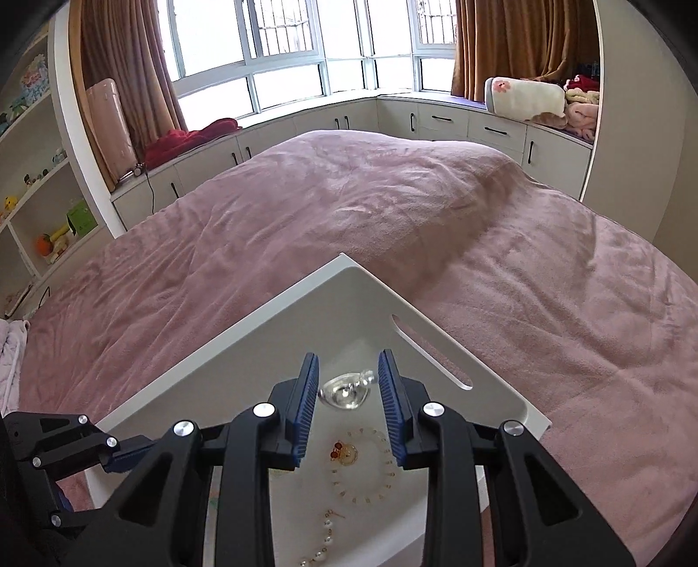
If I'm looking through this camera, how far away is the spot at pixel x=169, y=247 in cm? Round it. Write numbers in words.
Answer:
Fifty centimetres.
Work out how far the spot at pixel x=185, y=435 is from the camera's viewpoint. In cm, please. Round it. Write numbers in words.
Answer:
Six centimetres.
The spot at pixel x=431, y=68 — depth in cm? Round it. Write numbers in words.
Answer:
One hundred sixty centimetres.
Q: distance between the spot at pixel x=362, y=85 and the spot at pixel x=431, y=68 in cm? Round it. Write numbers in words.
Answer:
Seventy-seven centimetres.
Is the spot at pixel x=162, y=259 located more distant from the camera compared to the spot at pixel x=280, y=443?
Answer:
Yes.
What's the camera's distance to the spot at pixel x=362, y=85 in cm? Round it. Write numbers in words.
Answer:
Two hundred ten centimetres.
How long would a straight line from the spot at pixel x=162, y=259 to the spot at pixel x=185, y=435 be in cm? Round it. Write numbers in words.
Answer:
Fifty-five centimetres.
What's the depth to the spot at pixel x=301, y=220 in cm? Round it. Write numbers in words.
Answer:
Forty-five centimetres.
